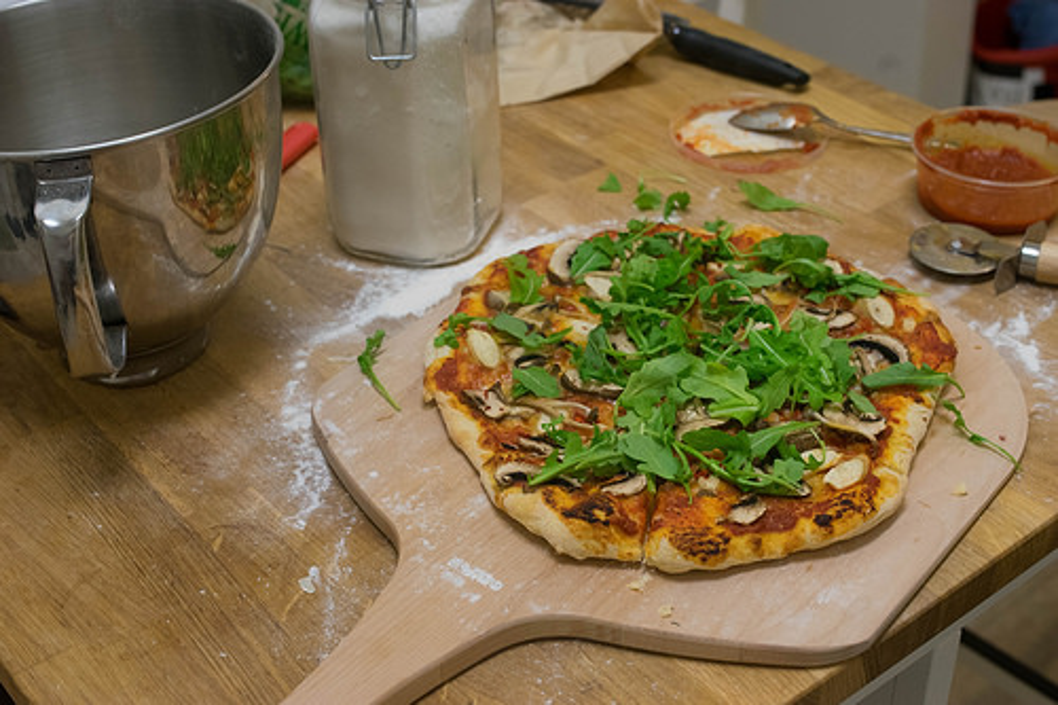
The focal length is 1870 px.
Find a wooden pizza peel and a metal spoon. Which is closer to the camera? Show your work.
Wooden pizza peel: at (621, 604), depth: about 96.8 cm
Metal spoon: at (803, 119), depth: about 139.7 cm
Comparison: 96.8 < 139.7
Closer: wooden pizza peel
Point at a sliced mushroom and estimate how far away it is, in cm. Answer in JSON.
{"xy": [559, 407], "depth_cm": 107.4}
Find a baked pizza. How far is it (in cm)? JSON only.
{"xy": [690, 394], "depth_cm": 105.7}
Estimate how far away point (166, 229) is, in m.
1.05
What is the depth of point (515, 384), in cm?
108.9
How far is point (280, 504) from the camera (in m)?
1.06
